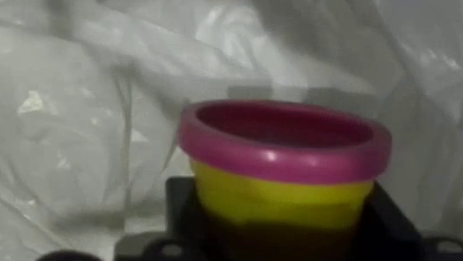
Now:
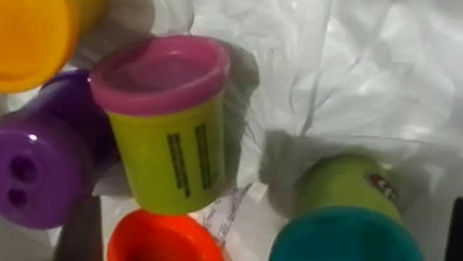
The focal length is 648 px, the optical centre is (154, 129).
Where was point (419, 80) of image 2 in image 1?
hidden
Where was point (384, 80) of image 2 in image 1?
hidden
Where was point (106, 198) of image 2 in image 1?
out of view
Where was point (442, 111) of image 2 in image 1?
hidden
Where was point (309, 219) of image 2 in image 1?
out of view
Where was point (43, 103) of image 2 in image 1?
out of view
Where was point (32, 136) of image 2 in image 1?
out of view
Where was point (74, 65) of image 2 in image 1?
out of view
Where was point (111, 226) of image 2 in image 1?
out of view
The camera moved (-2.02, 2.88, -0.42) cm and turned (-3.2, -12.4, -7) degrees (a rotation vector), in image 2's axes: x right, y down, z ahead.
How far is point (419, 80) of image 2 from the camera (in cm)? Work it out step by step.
Same point in image 1: hidden, so can't triangulate
Depth by eye ≈ 22.8 cm
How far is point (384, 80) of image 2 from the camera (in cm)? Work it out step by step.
Same point in image 1: hidden, so can't triangulate
Depth by eye ≈ 23.2 cm
